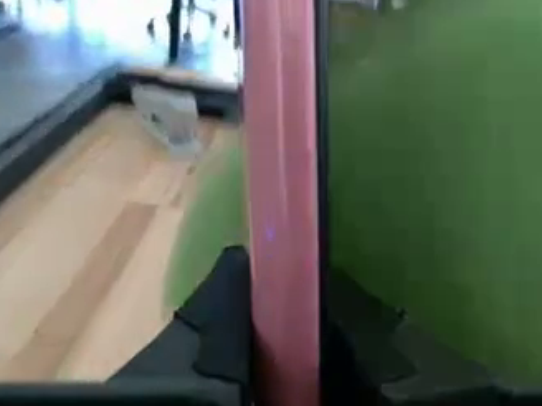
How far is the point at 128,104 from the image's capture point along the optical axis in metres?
0.629

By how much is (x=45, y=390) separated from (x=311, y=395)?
4.5 centimetres

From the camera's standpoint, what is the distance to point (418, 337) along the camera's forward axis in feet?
0.236

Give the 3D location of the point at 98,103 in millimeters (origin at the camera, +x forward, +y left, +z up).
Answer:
(605, 201, 116)

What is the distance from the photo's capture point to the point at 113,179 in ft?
1.586

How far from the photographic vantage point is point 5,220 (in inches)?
16.17

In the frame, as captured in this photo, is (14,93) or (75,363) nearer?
(75,363)

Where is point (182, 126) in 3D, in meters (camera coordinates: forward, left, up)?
(0.565, 0.095, 0.082)

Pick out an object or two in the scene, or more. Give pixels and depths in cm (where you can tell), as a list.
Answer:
- phone [276,132]: 6.9 cm
- cloth [521,147]

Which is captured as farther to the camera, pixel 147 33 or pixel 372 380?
pixel 147 33

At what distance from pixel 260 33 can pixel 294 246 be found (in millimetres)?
28

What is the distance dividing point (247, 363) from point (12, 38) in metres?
3.687

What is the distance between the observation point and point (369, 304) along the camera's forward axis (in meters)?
0.081

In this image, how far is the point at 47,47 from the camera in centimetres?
314.3

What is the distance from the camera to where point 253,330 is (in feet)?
0.241

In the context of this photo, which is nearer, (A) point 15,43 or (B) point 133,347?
(B) point 133,347

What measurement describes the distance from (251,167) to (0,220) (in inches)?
15.76

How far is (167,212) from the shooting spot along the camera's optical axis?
446mm
